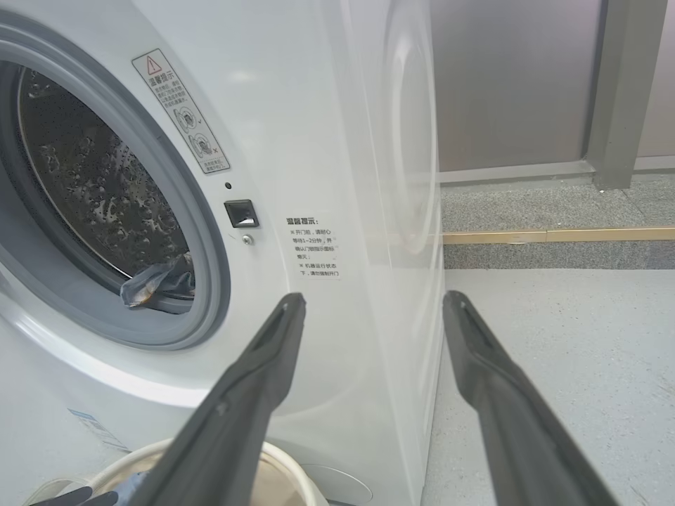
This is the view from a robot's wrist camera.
Q: how far away is the surface at 576,34 from the camera in this shot
[centimetres]
A: 80.7 cm.
Q: What distance is the surface at 58,391 from the camera at? [centimetres]
A: 56.7 cm.
Q: Is the surface at 304,399 farther from the camera than the surface at 655,442, or is it the other way around?
A: The surface at 655,442.
Q: which is deeper the surface at 235,398 or the surface at 126,305
A: The surface at 126,305.
Q: Estimate how far the surface at 58,391 lies from the surface at 235,398 in the physical scene. [centimetres]
A: 67.1 cm.
